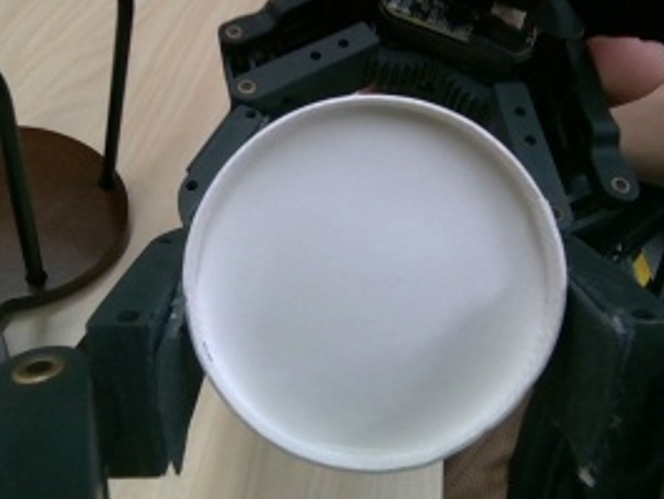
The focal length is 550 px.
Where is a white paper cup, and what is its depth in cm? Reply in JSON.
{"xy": [377, 267], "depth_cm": 8.2}
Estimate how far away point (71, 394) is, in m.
0.062
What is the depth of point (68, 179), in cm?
27.5
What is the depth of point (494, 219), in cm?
8.2
